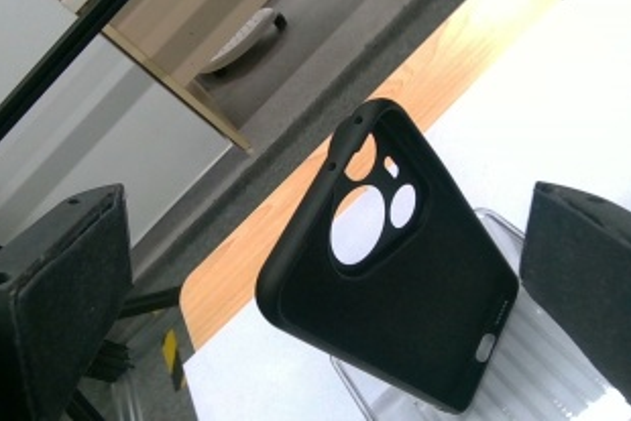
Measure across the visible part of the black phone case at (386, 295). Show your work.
Real size ≈ 7.8 cm
Endpoints: (351, 362), (451, 176)
Size in pixels = √((451 - 351)² + (362 - 176)²) = 211 px
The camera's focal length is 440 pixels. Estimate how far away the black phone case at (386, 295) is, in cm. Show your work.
Depth = focal length × real size / size in pixels = 440 × 7.8 / 211 = 16.3 cm
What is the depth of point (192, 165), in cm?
144.8
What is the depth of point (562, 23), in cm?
31.0
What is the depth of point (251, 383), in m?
0.312
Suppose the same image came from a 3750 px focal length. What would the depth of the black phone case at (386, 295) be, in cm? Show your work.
Depth = focal length × real size / size in pixels = 3750 × 7.8 / 211 = 138.6 cm
